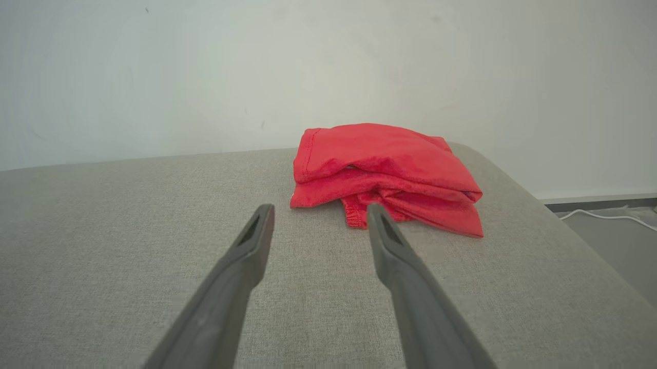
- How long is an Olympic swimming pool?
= 50 metres
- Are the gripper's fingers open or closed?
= The gripper is open.
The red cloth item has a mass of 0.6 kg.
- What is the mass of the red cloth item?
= 0.6 kg
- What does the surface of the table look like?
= Finely speckled grey, like woven fabric
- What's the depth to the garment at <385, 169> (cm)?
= 27.0
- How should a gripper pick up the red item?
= Pinch a fold and lift gently
